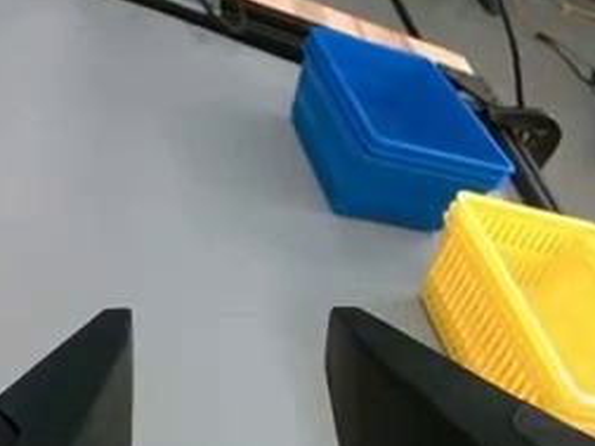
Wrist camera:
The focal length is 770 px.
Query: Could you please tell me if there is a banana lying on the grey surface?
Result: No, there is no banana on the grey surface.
Query: Need depth of the table seen at (17, 154) from the camera.
Result: 43.2 centimetres
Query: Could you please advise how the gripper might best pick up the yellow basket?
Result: Grip it by the rim
Query: At what distance from the camera does point (548, 34) appear?
Result: 426.1 centimetres
Query: Point (223, 230) — depth?
Result: 46.5 centimetres
Query: What is the depth value of point (152, 362)?
Result: 36.0 centimetres
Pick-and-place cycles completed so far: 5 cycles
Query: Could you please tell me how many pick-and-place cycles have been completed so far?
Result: 5 cycles
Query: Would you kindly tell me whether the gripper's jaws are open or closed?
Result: Open
